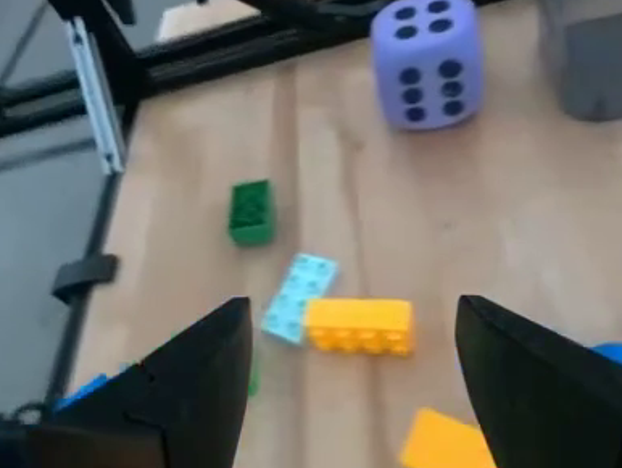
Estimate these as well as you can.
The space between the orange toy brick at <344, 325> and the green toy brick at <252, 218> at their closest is 8.6 cm.
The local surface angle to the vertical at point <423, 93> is 2 degrees.
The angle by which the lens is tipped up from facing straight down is 39 degrees.
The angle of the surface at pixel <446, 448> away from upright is 89 degrees.
